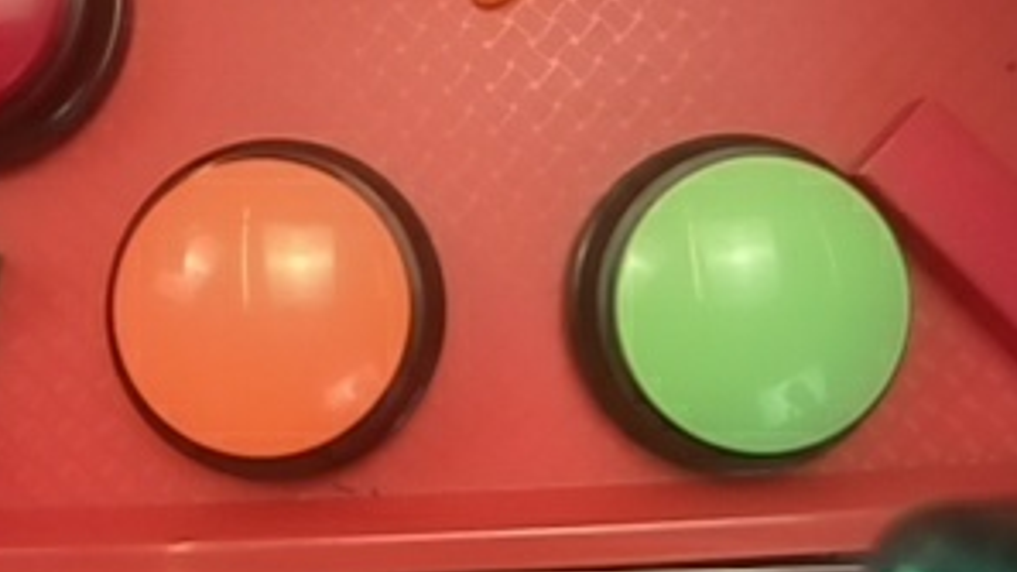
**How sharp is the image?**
Slightly blurry and soft

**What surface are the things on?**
A red, patterned plastic surface

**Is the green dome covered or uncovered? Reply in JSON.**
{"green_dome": "uncovered"}

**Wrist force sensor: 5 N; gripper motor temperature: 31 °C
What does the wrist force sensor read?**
5 N

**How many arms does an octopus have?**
An octopus has eight arms.

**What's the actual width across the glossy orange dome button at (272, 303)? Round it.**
8 cm.

